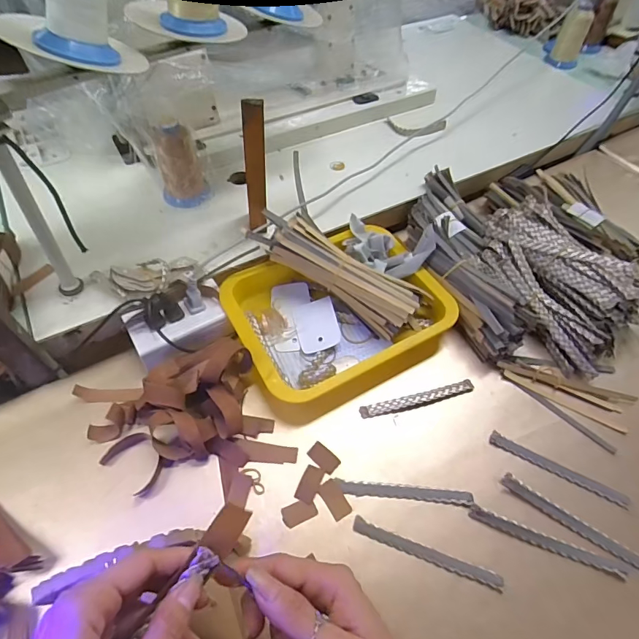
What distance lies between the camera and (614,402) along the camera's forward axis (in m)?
0.501

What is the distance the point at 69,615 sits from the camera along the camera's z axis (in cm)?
20.0

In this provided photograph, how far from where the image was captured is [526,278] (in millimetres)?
533

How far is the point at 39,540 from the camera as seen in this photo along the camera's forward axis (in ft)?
1.262

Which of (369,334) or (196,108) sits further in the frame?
(196,108)

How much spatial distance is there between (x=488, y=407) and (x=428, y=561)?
0.184m

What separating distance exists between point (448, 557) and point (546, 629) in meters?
0.091

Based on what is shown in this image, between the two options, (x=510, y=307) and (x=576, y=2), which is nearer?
(x=510, y=307)

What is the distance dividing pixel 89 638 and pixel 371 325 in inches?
15.41

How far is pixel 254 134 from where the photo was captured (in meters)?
0.460

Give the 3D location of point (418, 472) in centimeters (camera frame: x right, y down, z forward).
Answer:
(10.3, 16.0, 44.1)

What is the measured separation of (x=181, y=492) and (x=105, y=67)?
0.423 m

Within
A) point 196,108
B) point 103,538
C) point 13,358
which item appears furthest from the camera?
point 196,108

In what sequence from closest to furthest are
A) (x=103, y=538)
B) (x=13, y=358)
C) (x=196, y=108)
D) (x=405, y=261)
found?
(x=103, y=538) < (x=13, y=358) < (x=405, y=261) < (x=196, y=108)

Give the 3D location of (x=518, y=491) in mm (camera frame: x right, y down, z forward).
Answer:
(202, 175, 431)

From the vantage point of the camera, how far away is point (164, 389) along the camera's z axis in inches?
17.08

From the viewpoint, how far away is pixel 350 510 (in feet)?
1.359

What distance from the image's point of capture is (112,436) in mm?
440

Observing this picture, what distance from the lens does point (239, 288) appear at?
1.729 feet

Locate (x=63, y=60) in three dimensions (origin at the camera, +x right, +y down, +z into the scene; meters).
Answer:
(-0.234, -0.236, 0.373)

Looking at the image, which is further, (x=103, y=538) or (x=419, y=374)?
(x=419, y=374)

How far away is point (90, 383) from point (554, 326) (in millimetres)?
557

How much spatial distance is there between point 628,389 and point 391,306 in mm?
310
